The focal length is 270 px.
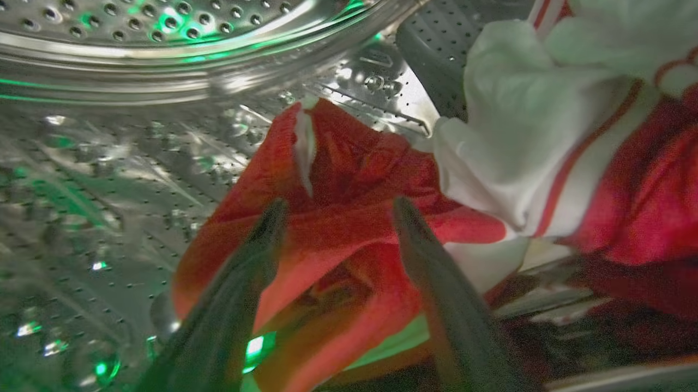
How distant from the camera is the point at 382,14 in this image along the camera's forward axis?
259mm
